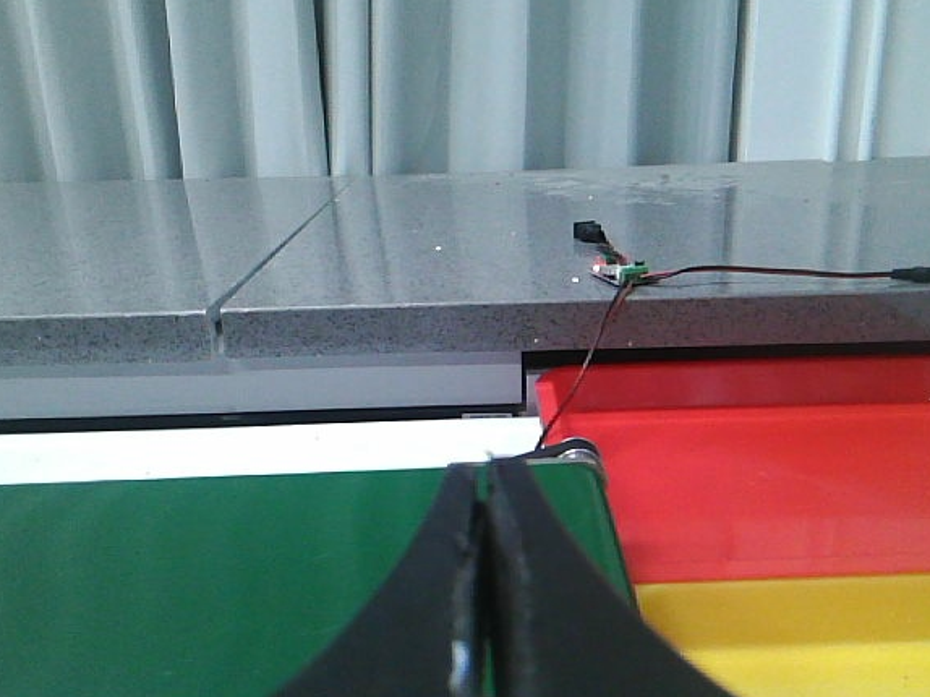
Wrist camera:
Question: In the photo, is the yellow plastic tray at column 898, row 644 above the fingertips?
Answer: no

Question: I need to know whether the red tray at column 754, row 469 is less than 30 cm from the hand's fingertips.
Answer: no

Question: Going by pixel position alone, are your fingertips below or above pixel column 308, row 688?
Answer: above

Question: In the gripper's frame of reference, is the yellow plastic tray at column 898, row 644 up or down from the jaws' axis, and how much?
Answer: down 20.3 cm

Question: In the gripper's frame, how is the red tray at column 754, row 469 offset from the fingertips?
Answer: right 17.4 cm, then down 21.1 cm, then forward 35.3 cm

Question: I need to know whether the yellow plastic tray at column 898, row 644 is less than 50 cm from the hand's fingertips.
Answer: yes

